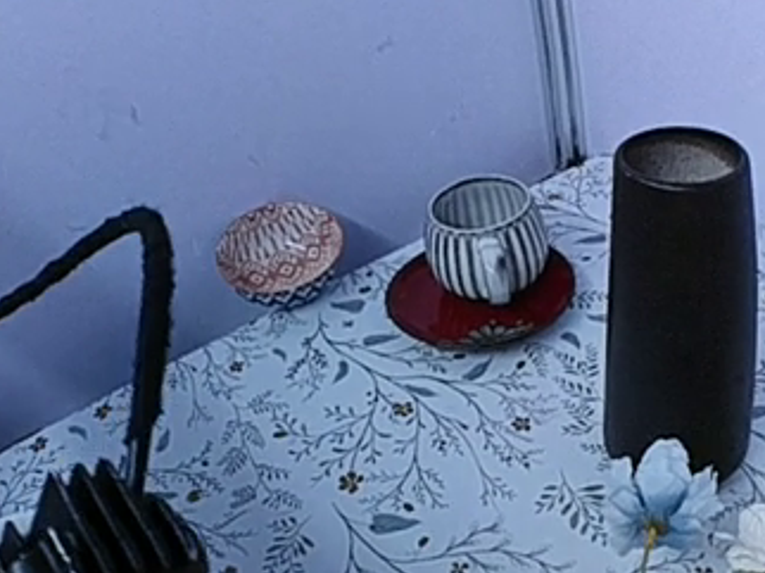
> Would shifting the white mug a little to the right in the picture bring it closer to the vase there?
yes
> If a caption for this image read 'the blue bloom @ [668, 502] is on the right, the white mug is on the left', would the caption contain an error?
no
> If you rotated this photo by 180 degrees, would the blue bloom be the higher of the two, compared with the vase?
yes
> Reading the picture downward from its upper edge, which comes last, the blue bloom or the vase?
the blue bloom
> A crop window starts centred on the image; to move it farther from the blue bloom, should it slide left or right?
left
